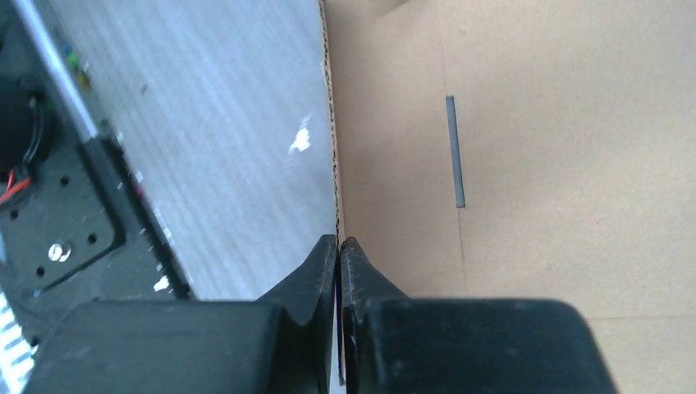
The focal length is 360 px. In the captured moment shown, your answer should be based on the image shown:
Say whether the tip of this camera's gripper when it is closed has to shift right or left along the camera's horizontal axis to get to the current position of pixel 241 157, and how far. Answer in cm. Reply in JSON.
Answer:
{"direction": "left", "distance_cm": 5.6}

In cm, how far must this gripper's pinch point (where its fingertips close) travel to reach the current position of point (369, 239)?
4.5

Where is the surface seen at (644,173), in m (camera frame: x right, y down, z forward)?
(0.147, -0.014, 0.171)

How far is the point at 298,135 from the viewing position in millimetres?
201

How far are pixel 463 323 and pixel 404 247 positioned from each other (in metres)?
0.157

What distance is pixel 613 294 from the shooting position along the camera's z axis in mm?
171

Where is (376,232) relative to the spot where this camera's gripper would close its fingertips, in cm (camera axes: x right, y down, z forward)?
(2.0, -0.1, 4.1)

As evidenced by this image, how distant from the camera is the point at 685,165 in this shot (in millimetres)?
169

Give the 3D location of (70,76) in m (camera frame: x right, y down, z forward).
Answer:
(-0.175, -0.080, 0.225)

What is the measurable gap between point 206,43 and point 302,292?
0.614 ft

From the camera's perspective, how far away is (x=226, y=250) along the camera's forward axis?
20.5 centimetres

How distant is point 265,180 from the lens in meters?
0.203

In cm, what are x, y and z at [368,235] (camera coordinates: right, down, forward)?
(1.4, 1.8, 19.1)

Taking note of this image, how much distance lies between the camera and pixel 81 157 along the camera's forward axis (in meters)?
0.213

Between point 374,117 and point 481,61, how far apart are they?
0.206 ft

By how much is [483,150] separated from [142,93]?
20.4 centimetres

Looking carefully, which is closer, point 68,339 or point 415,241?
point 68,339

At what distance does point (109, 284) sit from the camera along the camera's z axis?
21.4 cm

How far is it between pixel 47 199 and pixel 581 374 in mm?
274

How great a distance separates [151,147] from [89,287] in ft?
0.308

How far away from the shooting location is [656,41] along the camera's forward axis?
0.570 feet

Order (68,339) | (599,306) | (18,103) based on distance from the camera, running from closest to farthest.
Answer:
(68,339), (599,306), (18,103)

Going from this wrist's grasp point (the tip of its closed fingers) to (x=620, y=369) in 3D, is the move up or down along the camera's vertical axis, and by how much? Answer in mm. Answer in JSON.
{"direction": "down", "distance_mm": 63}

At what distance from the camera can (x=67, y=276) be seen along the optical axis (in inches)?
8.41

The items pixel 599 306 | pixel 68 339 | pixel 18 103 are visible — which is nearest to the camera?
pixel 68 339

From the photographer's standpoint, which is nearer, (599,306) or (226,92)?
(599,306)

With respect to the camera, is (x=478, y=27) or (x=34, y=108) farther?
(x=34, y=108)
